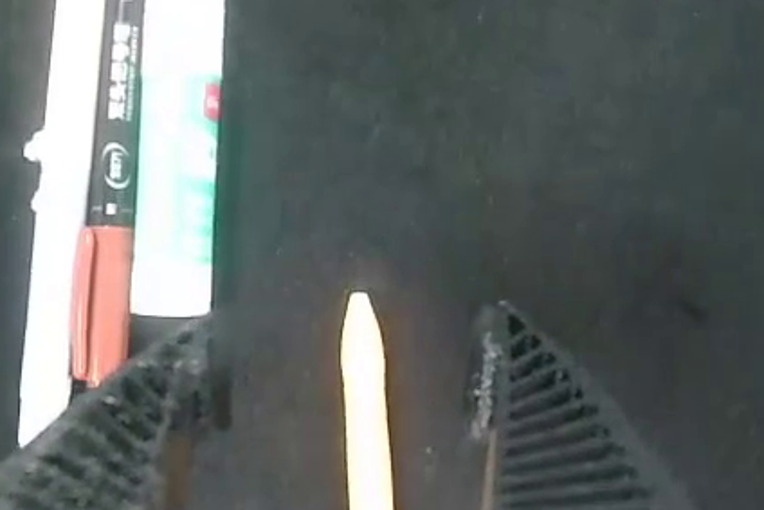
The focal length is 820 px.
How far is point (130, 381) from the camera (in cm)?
11.3
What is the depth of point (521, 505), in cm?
9.2
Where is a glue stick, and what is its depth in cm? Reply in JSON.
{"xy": [172, 280], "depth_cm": 19.4}
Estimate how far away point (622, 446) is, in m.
0.100
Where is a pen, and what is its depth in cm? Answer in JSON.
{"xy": [100, 319], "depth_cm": 19.8}
